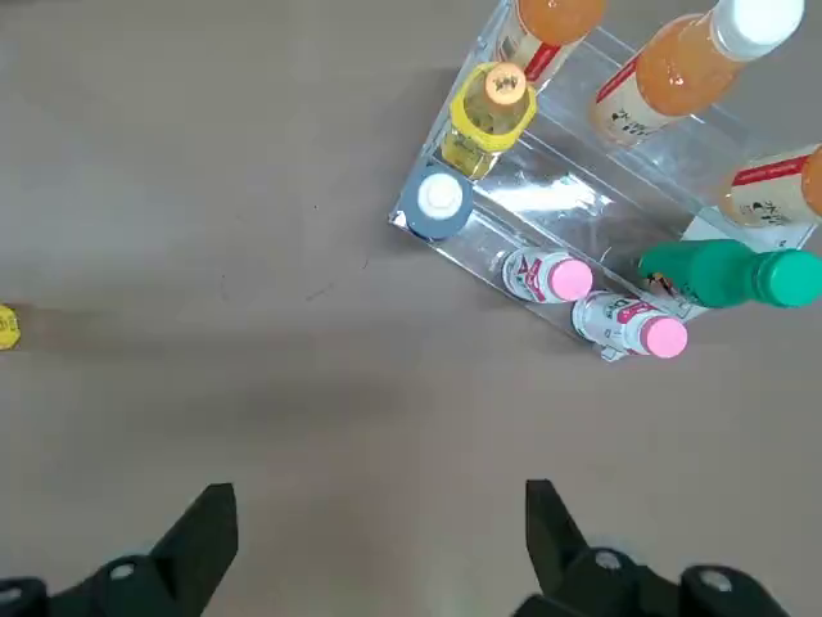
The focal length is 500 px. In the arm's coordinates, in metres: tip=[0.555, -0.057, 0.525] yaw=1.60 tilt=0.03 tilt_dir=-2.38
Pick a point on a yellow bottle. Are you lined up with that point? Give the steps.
Yellow bottle: pixel (495, 103)
Going straight down, the gripper lands at: (414, 314)
Offset right in the image ≈ 0.063 m
Offset up in the image ≈ 0.179 m
Image right, in the arm's axes = (cos(yaw), sin(yaw)) = (cos(1.60), sin(1.60)) = (-0.029, 1.000)
Image up, in the arm's axes = (-sin(yaw), cos(yaw)) = (-1.000, -0.029)
Move = offset right · image right + offset up · image up = 0.063 · (-0.029, 1.000) + 0.179 · (-1.000, -0.029) = (-0.181, 0.058) m
Goal = tip + move = (0.555, -0.057) + (-0.181, 0.058) = (0.374, 0.001) m
Distance to move = √((-0.181)² + 0.058²) = 0.190 m
Lined up (within 0.02 m)? 0.190 ≥ 0.02, so no
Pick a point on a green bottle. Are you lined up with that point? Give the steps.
Green bottle: pixel (717, 273)
Going straight down, the gripper lands at: (414, 314)
Offset right in the image ≈ 0.271 m
Offset up in the image ≈ 0.058 m
Image right, in the arm's axes = (cos(yaw), sin(yaw)) = (cos(1.60), sin(1.60)) = (-0.029, 1.000)
Image up, in the arm's axes = (-sin(yaw), cos(yaw)) = (-1.000, -0.029)
Move = offset right · image right + offset up · image up = 0.271 · (-0.029, 1.000) + 0.058 · (-1.000, -0.029) = (-0.066, 0.269) m
Goal = tip + move = (0.555, -0.057) + (-0.066, 0.269) = (0.489, 0.212) m
Distance to move = √((-0.066)² + 0.269²) = 0.277 m
Lined up (within 0.02 m)? 0.277 ≥ 0.02, so no
